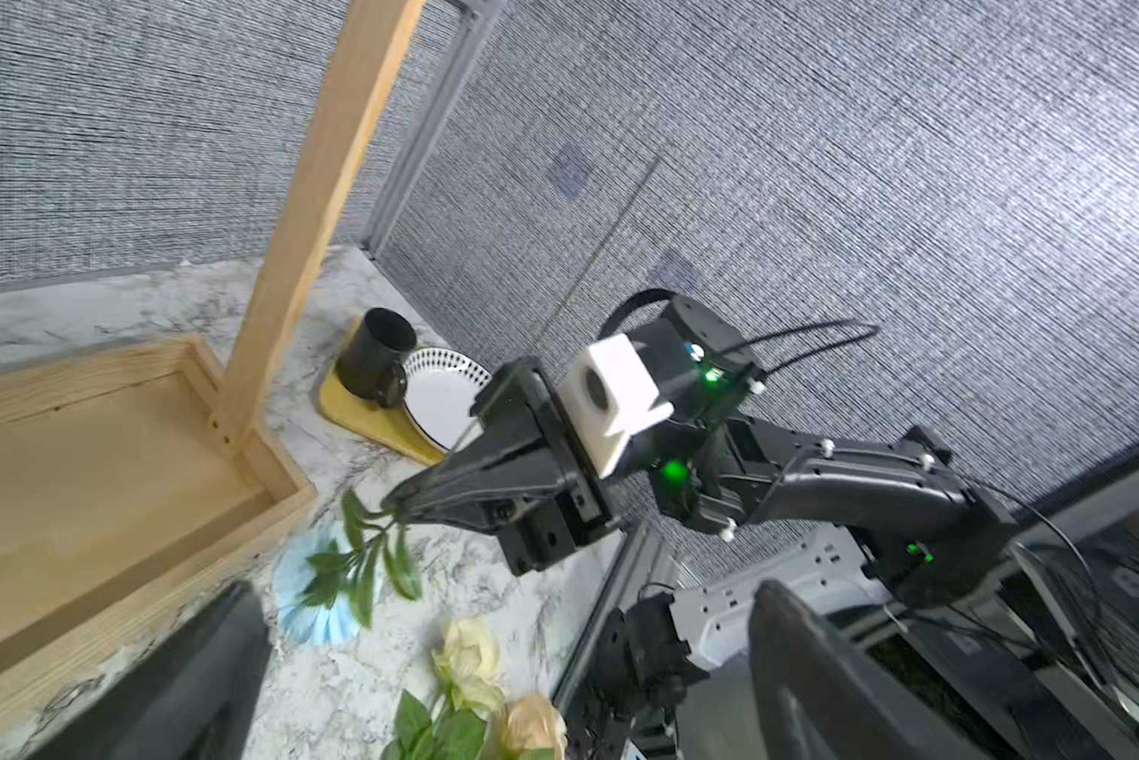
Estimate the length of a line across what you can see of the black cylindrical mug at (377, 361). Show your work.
Real span ≈ 11.9 cm
Edges: (362, 397), (398, 313)
Span in the image = √((398 - 362)² + (397 - 313)²) = 91 px
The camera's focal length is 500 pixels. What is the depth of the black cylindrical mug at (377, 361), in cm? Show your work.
Depth = focal length · real span / span in the image = 500 · 11.9 / 91 = 65.4 cm
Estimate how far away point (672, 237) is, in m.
0.757
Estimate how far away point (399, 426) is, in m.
0.686
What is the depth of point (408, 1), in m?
0.327
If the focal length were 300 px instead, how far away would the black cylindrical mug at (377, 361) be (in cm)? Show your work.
Depth = focal length · real span / span in the image = 300 · 11.9 / 91 = 39.2 cm
